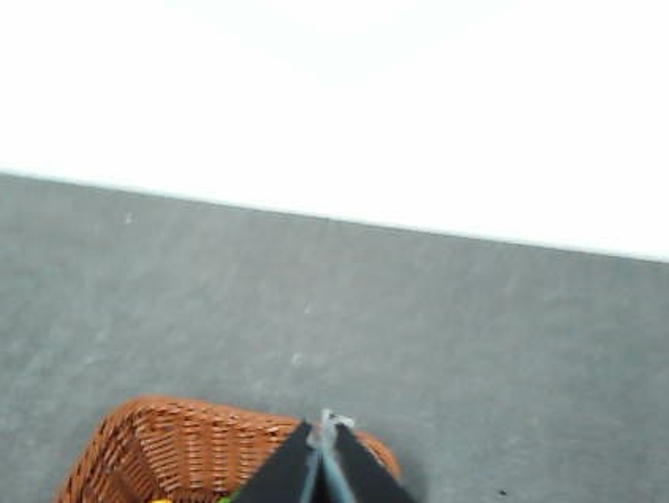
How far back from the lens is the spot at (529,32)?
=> Somewhere near 57.6 centimetres.
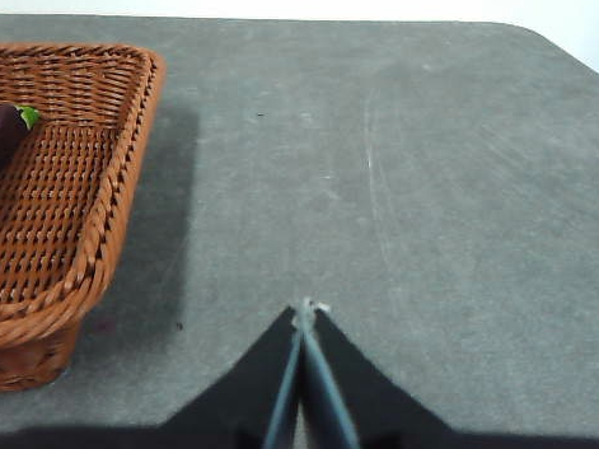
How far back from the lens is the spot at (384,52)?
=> Somewhere near 64.2 centimetres.
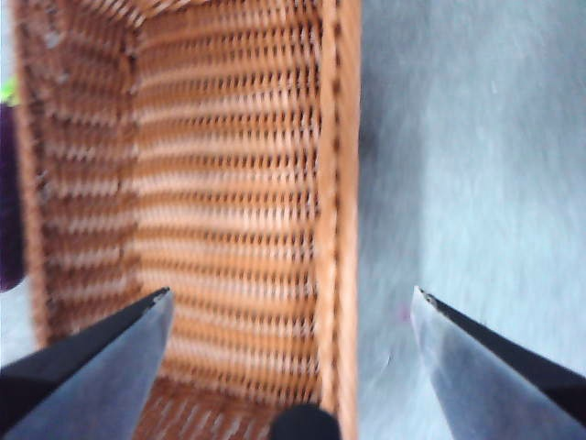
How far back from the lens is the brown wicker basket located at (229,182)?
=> Somewhere near 23.7 centimetres.
